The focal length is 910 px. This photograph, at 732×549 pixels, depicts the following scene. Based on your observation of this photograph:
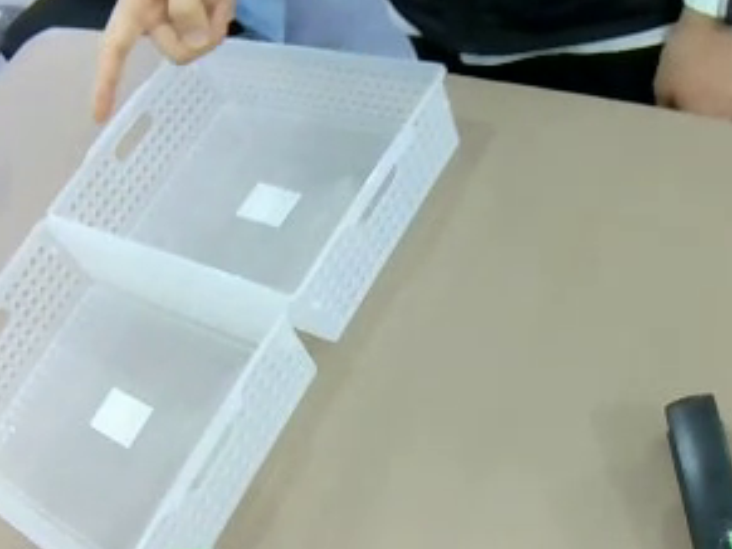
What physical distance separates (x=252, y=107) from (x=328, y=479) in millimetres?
383

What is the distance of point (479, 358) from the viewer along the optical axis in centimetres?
58.6

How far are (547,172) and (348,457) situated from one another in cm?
24.9

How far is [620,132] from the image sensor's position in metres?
0.645

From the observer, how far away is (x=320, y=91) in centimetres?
74.9

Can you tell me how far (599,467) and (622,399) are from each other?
0.149 ft

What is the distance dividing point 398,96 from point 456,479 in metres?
0.299

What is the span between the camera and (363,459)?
57.8 cm

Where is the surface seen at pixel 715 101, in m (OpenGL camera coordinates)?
(0.278, 0.141, -0.686)

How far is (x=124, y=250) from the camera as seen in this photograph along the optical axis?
67.9 cm

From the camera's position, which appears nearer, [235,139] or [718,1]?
[718,1]

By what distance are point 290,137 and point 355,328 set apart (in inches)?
8.62

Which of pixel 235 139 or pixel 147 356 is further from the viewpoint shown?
pixel 235 139

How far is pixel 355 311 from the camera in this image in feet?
2.128

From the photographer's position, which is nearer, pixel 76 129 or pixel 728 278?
pixel 728 278

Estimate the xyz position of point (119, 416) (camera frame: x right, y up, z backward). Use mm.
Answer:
(-190, -107, -678)

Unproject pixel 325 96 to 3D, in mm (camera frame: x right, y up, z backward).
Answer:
(-35, 147, -750)

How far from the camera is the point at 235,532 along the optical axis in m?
0.586

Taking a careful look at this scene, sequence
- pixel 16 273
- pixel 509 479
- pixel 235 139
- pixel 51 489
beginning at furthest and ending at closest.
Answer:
pixel 235 139
pixel 16 273
pixel 51 489
pixel 509 479

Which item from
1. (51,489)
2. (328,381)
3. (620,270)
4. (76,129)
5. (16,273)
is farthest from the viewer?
(76,129)

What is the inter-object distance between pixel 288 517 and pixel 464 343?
0.162 meters

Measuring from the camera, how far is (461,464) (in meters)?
0.548

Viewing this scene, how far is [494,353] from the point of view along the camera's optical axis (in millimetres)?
584
